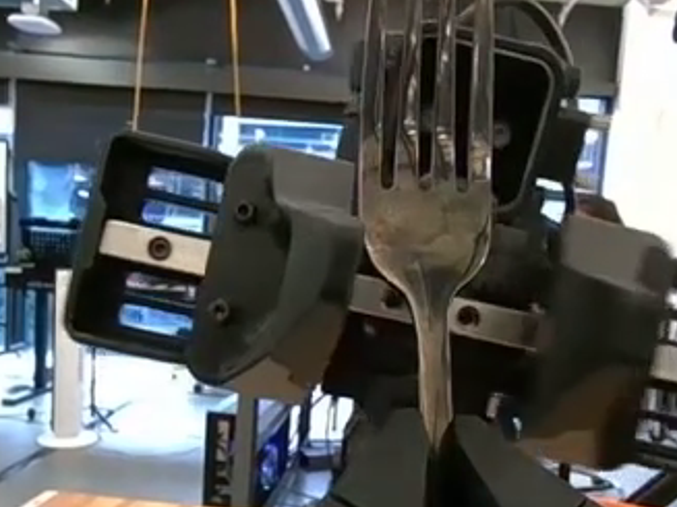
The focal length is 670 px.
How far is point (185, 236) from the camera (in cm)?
18.3
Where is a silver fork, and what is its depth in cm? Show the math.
Position in the image: (423, 205)
Edge pixels: (358, 198), (491, 200)
Apparent size = √((491 − 358)² + (200 − 198)²) = 133 px
True size ≈ 2.1 cm
Distance = focal length × true size / apparent size = 670 × 2.1 / 133 = 10.6 cm
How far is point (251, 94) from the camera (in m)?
4.391
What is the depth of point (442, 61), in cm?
11.3
